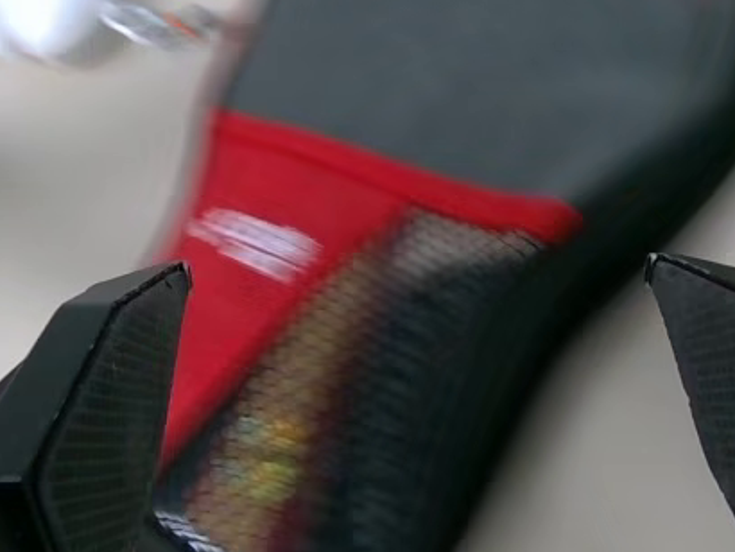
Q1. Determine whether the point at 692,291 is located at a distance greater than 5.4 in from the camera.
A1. No.

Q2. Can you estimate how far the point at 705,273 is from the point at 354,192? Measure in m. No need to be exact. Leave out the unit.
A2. 0.11

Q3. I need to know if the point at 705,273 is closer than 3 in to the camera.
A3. No.

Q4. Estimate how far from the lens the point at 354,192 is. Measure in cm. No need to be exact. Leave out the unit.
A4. 19

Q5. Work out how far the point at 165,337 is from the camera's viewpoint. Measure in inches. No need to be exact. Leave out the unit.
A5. 4

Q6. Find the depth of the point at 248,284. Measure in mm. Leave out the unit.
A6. 192

